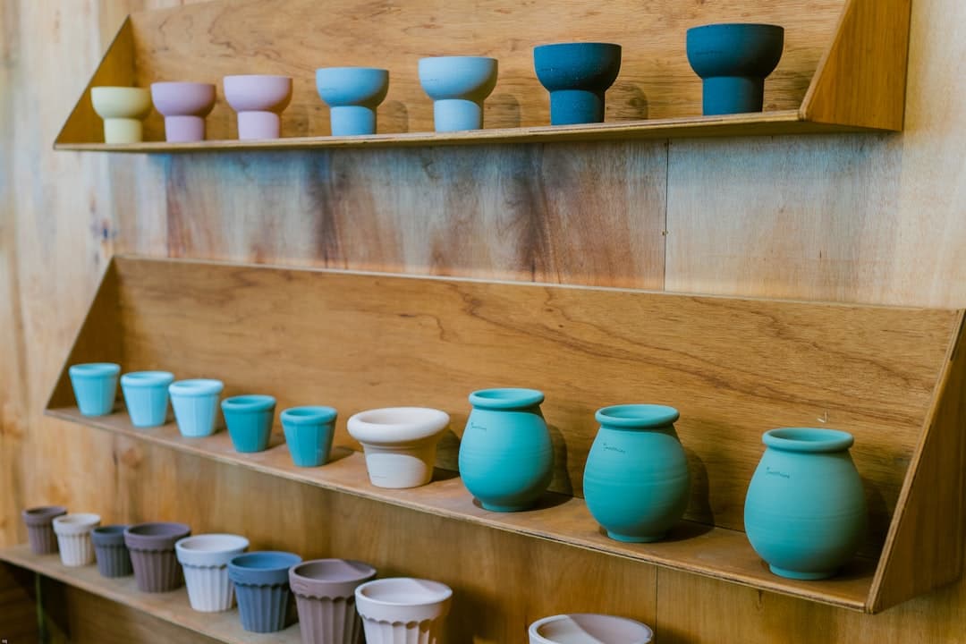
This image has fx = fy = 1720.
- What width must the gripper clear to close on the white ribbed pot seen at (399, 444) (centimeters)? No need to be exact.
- Roughly 10 centimeters.
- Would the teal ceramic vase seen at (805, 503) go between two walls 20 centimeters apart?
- Yep.
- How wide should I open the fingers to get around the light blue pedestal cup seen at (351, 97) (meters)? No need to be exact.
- Roughly 0.08 meters.
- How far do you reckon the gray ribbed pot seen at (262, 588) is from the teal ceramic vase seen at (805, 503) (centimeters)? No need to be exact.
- Roughly 80 centimeters.
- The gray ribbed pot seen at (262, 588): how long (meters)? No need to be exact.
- Roughly 0.10 meters.
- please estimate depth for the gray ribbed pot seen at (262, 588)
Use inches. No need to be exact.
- Roughly 86 inches.
